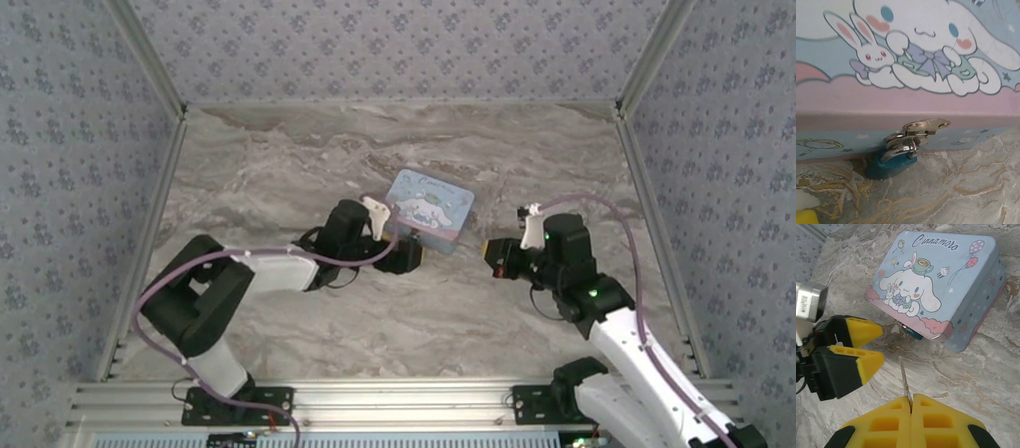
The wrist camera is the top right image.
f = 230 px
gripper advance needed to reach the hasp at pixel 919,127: 2.3 cm.
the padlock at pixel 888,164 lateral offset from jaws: 2.2 cm to the left.
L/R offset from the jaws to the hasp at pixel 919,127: 0.4 cm to the left.
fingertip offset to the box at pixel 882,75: 1.7 cm to the left, 5.7 cm up, 1.6 cm forward.
